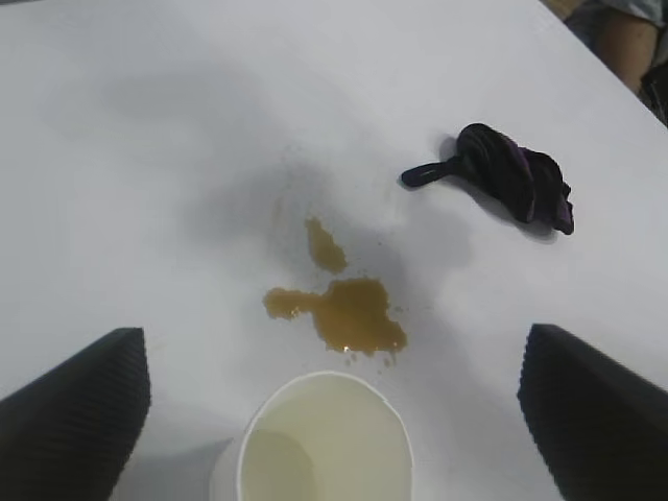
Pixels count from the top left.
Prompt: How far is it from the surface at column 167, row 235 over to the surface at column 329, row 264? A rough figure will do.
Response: 4 in

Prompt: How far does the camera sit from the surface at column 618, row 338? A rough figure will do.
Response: 15 in

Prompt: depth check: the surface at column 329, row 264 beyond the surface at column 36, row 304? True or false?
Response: true

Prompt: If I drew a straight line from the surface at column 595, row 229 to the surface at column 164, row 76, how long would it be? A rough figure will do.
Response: 13 in

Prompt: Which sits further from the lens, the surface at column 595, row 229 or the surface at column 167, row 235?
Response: the surface at column 595, row 229

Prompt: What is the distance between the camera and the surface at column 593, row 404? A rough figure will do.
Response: 4 in

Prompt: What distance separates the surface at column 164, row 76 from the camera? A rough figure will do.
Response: 13 in

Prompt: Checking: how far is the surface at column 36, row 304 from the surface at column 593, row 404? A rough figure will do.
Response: 9 in

